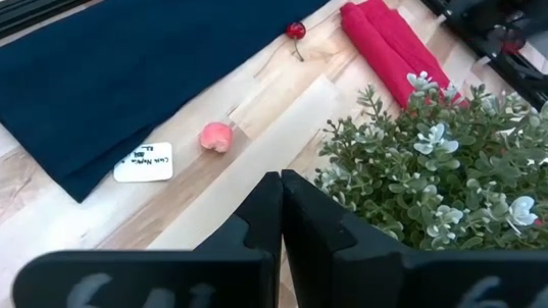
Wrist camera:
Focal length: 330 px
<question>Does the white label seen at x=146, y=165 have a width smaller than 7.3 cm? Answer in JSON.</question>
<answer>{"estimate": true}</answer>
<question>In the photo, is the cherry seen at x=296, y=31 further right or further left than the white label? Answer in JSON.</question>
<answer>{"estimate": "right"}</answer>
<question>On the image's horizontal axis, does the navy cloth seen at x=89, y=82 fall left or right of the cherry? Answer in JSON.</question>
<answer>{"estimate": "left"}</answer>
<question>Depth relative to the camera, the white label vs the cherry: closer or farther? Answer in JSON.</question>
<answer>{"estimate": "closer"}</answer>
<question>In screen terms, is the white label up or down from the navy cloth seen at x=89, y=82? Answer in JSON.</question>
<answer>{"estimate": "down"}</answer>
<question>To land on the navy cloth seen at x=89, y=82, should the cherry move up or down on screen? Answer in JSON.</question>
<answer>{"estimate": "down"}</answer>
